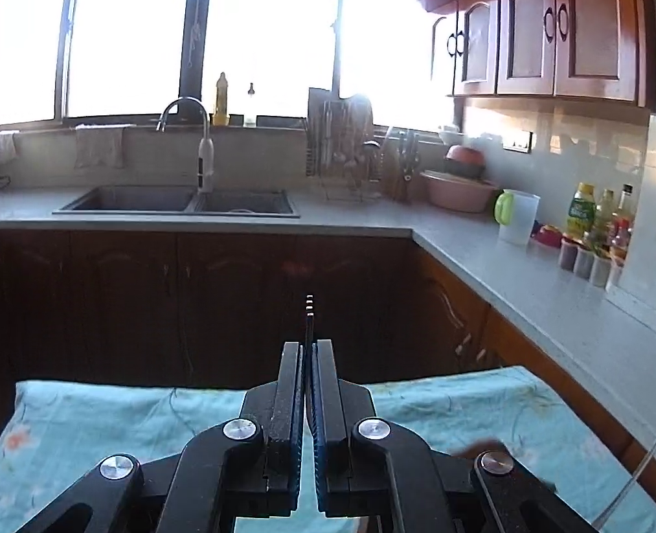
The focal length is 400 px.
Which sits closer to the camera, pixel (409, 275) or pixel (192, 48), in this frame?
A) pixel (192, 48)
B) pixel (409, 275)
Answer: B
distance camera pixel (416, 364)
A) 1.8 feet
B) 17.0 feet
C) 8.0 feet
D) 3.8 feet
Answer: D
Give me the range from the camera to pixel (118, 193).
A) 4.5 feet
B) 7.5 feet
C) 2.7 feet
Answer: A
In this photo, does pixel (42, 415) lie less than 3 feet from the point the shot was taken from?
A) No
B) Yes
Answer: B
Is pixel (383, 120) more distant from the camera than 10 feet?
A) No
B) Yes
Answer: A
what is distance of pixel (524, 310) to the camera
A) 2.4 feet
B) 0.5 feet
C) 1.1 feet
D) 0.3 feet
Answer: A
